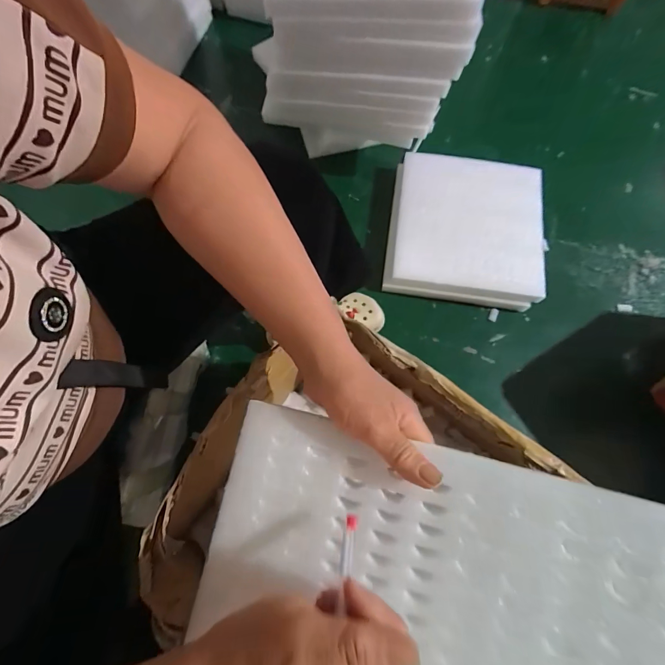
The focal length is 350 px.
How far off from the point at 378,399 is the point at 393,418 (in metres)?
0.018

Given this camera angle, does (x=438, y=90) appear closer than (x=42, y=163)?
No

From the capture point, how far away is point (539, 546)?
0.749 ft

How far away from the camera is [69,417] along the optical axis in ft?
1.018

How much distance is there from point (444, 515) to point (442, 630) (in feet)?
0.241

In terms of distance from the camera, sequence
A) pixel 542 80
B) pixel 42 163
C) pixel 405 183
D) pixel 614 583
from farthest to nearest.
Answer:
pixel 542 80
pixel 405 183
pixel 614 583
pixel 42 163

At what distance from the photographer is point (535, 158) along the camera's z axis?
928 mm

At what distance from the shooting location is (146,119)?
22.9 cm

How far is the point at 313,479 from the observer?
0.267m

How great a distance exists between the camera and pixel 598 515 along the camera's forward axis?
8.90 inches

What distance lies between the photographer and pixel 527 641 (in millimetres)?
224

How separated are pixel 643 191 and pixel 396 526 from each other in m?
1.123

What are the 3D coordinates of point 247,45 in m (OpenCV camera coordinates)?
(-0.238, -0.801, 0.966)

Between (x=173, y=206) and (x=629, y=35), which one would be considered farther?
(x=629, y=35)

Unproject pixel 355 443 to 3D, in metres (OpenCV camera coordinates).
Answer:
(0.018, 0.088, 0.274)

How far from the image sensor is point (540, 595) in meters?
0.225

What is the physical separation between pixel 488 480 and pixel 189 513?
0.934 ft

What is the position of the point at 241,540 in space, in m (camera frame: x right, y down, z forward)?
(-0.071, 0.161, 0.268)

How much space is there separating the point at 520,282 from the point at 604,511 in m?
0.611

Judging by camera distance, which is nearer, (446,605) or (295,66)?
(446,605)

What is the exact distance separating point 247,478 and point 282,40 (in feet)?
2.296

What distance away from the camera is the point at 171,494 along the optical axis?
311 mm

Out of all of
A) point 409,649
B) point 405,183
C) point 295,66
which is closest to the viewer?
point 409,649
